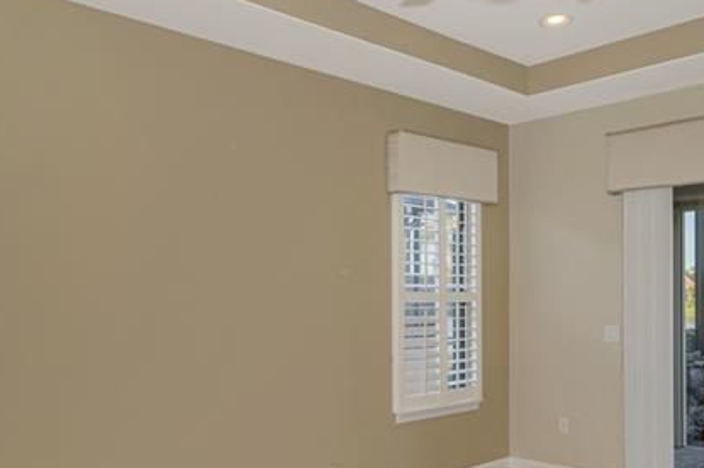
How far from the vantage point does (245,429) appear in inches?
157

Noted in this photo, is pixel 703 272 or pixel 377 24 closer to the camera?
pixel 377 24

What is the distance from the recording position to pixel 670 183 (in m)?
4.77

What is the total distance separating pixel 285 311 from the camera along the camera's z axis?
4.23 meters

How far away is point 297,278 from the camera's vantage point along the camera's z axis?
430cm

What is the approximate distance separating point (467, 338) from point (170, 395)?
2414 mm

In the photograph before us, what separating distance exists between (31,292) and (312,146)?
1.85 metres

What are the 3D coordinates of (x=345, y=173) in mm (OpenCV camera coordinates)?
(-34, -360, 4623)

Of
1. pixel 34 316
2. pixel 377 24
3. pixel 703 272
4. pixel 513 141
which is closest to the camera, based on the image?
pixel 34 316

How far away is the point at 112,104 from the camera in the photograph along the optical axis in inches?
142

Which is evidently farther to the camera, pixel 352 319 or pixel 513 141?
pixel 513 141

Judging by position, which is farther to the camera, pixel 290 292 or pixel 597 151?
pixel 597 151

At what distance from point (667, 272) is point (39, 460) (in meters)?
4.00

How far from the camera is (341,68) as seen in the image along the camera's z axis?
4491mm

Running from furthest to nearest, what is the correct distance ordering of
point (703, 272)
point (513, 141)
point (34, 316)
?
point (513, 141)
point (703, 272)
point (34, 316)

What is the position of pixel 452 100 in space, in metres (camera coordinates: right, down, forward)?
(0.71, -0.92, 5.19)

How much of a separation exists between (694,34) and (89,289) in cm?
363

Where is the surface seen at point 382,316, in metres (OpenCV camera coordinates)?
(0.21, 0.56, 4.77)

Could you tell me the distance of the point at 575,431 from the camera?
5.22 meters

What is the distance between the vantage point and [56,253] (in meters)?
3.37

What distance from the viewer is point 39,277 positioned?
10.9ft

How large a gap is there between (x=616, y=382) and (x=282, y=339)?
2442mm

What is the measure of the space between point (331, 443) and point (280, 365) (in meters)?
0.65
